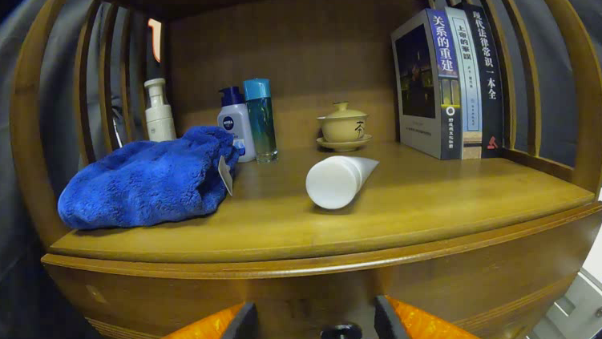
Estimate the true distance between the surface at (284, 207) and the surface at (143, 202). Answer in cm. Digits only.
12.2
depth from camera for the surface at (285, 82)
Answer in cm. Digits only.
47.4
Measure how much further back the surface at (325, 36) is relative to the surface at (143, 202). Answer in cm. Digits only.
25.2
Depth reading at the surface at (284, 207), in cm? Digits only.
21.9
